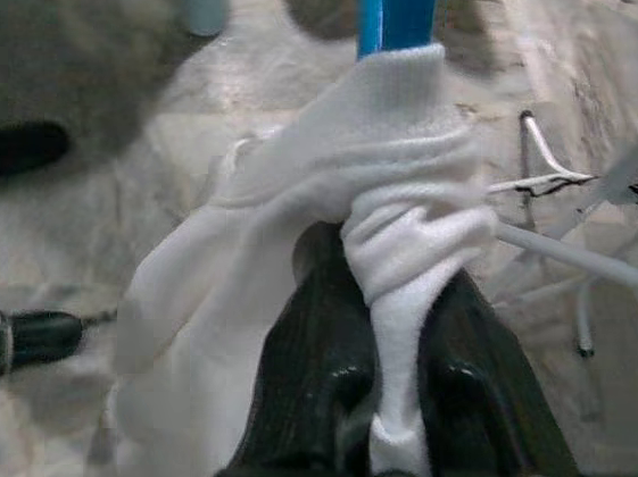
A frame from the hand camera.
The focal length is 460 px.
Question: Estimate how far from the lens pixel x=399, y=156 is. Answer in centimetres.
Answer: 6.6 cm

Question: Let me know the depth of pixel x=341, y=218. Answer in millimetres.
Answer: 77 mm

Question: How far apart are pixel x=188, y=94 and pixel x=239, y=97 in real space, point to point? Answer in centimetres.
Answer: 9.5 cm

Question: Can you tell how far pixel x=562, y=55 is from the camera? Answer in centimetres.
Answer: 122.8 cm

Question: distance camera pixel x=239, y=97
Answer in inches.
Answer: 35.1 in

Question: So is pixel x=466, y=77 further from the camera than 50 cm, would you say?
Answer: yep

